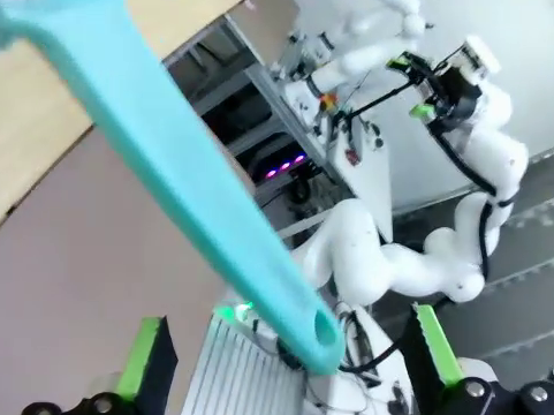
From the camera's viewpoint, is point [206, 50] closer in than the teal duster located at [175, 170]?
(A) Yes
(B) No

B

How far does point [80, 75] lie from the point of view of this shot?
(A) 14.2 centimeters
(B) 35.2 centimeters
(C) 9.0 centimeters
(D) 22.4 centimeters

C

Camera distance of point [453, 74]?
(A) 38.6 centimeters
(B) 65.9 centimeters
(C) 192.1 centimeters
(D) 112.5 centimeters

B

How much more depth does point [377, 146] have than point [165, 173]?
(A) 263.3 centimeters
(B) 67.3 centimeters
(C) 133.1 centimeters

A

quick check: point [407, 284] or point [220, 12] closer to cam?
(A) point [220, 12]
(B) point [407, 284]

A

